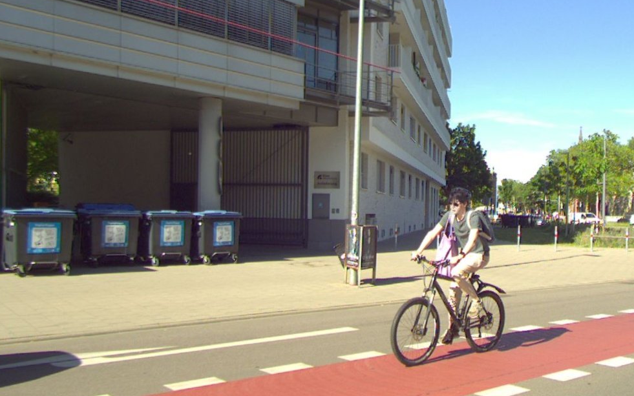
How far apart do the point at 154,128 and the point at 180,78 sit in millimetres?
9601

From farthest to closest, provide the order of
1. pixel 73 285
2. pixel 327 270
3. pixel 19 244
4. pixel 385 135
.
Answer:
1. pixel 385 135
2. pixel 327 270
3. pixel 19 244
4. pixel 73 285

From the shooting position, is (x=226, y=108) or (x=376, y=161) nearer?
(x=226, y=108)

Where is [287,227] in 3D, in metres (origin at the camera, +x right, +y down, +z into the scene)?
(-1.04, 1.02, 23.59)

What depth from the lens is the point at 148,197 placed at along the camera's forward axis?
84.5 feet

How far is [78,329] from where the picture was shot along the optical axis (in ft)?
28.3

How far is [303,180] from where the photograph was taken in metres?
23.3

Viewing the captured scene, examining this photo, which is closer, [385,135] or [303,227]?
[303,227]

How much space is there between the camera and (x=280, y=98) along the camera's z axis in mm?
18868

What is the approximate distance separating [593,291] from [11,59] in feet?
43.3

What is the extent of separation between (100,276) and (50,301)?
2.94 meters

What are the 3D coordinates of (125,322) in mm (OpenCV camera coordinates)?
(-2659, 1682, 9157)

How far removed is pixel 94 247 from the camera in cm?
1505

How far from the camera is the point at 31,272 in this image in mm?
13667

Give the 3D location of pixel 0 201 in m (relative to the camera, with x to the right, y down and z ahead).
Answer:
(-7.62, 0.08, 16.25)

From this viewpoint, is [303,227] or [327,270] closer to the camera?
[327,270]

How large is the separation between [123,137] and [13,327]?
18456mm

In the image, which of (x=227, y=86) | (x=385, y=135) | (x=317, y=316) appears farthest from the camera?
(x=385, y=135)

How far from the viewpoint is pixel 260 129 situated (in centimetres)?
2409

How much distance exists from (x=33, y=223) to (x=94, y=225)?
184 centimetres

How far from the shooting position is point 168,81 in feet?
53.5

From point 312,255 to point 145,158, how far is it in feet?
31.7

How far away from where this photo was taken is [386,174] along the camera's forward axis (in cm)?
3009
